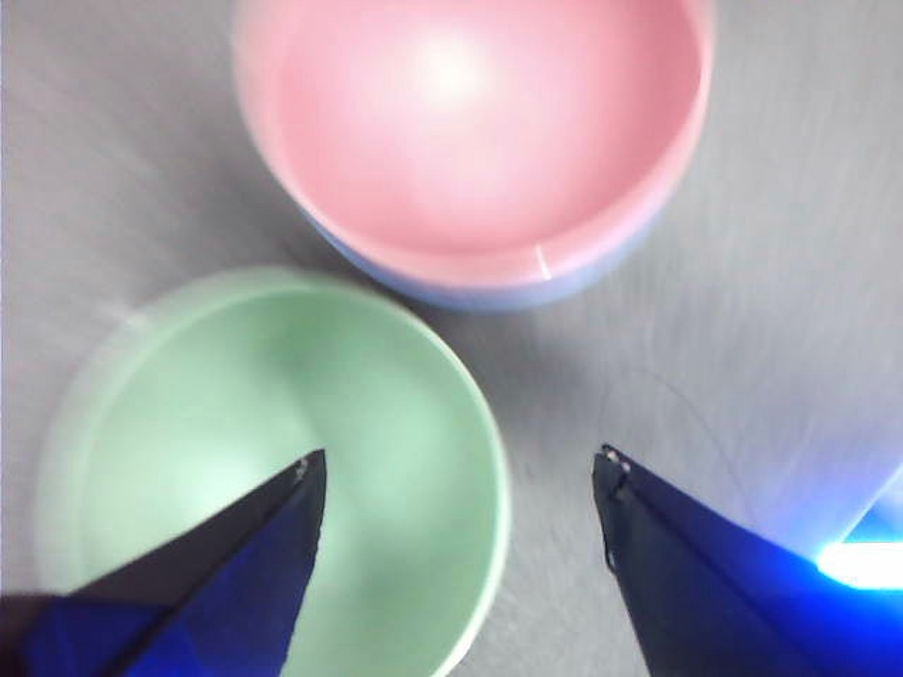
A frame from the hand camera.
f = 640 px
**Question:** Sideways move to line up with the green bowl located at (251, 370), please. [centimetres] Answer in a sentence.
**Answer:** I need to move sideways to line up with the green bowl located at (251, 370), and the move is 8.6 centimetres left.

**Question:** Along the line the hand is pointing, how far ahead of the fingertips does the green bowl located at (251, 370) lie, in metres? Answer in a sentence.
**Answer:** The fingertips would come level with the green bowl located at (251, 370) after a forward move of 0.125 metres.

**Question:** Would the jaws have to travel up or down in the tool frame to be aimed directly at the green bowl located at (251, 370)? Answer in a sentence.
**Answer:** In gripper coordinates, pointing straight at the green bowl located at (251, 370) requires the gripper to move down.

